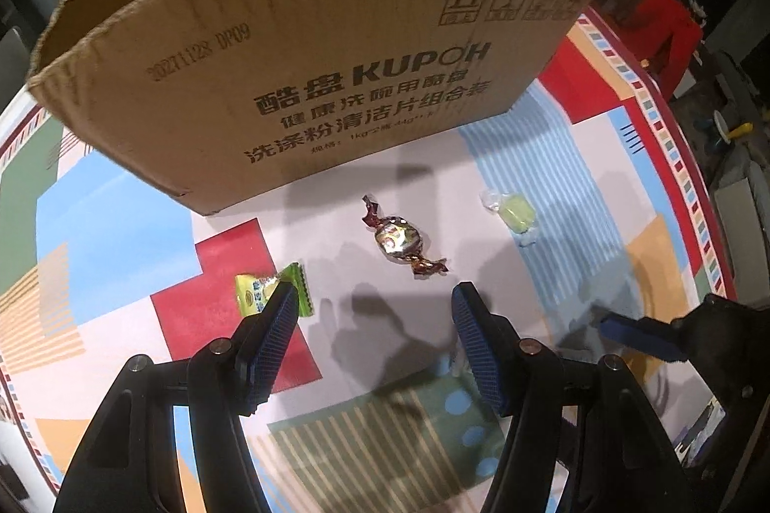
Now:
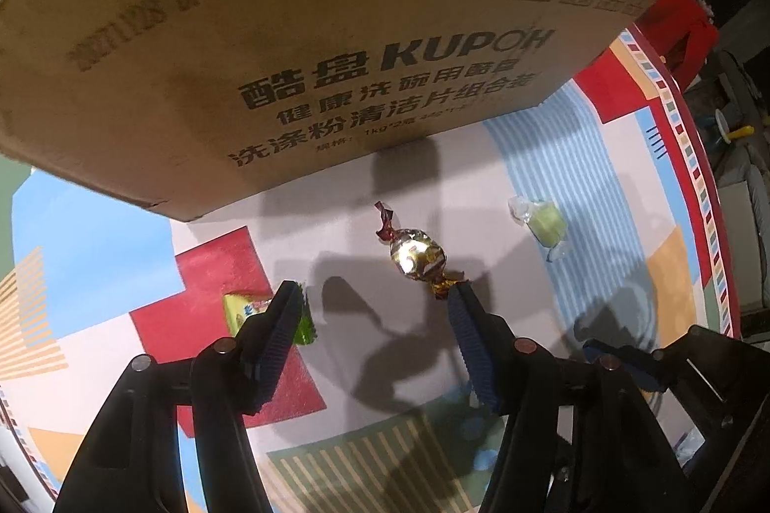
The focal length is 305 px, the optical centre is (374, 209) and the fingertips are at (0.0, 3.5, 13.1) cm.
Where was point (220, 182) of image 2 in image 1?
[236, 177]
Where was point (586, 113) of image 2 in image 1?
[556, 115]
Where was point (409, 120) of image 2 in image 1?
[385, 126]
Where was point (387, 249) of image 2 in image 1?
[372, 233]
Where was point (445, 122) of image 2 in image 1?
[419, 128]
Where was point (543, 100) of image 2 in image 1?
[511, 106]
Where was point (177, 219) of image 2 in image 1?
[198, 212]
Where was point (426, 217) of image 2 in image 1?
[407, 208]
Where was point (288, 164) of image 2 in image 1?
[291, 165]
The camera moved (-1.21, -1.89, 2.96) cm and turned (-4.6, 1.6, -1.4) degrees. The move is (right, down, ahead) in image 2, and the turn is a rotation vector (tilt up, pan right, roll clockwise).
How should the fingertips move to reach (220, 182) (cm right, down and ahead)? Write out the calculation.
Match in image 1: (236, 177)
Lens distortion: small
Without the rotation = (236, 177) rotated by (4.6, -1.6, 1.4) degrees = (225, 148)
Shift in y = 148 - 182 = -34 px
Pixels from centre = 148 - 209 = -61 px
Depth = (focal length * move down - pixels from centre * move ahead) / shift = (305 * (-1.89) - (-61) * 2.96) / (-34) = (-576.45 - (-180.56)) / (-34) = -395.89 / (-34) = 11.6 cm
Right of the camera: about -6.5 cm
Down from the camera: about -1.1 cm
Offset = (right, down, depth) - fingertips = (-6.5, -1.1, 11.6) - (0.0, 3.5, 13.1) = (-6.5, -4.6, -1.5) cm
Would closing now pinch that exact spot? no
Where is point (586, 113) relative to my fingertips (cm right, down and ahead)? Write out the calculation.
Match in image 1: (556, 115)
Lens distortion: too large to triangulate
Depth: about 18.0 cm
Right of the camera: about 15.9 cm
Down from the camera: about -7.2 cm
Offset = (right, down, depth) - fingertips = (15.9, -7.2, 18.0) - (0.0, 3.5, 13.1) = (15.9, -10.7, 4.9) cm
Would closing now pinch that exact spot? no
